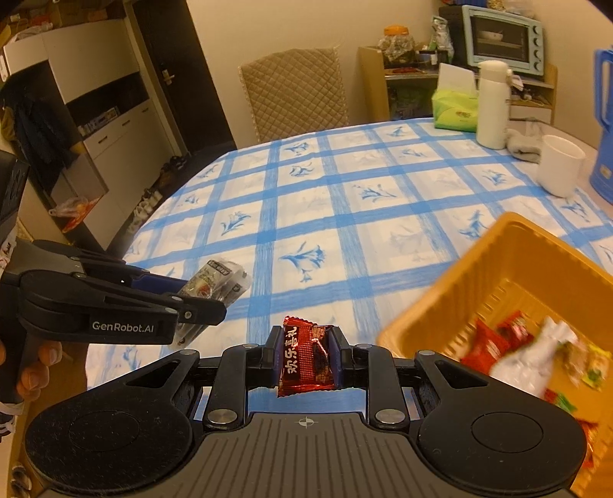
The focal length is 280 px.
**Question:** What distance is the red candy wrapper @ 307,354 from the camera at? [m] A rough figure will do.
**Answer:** About 0.13 metres from the camera.

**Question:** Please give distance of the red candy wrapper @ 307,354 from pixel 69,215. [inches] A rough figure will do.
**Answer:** It comes to 95 inches.

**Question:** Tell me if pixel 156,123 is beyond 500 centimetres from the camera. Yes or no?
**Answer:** No

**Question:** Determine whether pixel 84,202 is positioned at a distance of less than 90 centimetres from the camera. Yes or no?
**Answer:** No

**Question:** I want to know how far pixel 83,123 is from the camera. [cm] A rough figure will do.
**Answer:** 166 centimetres from the camera.

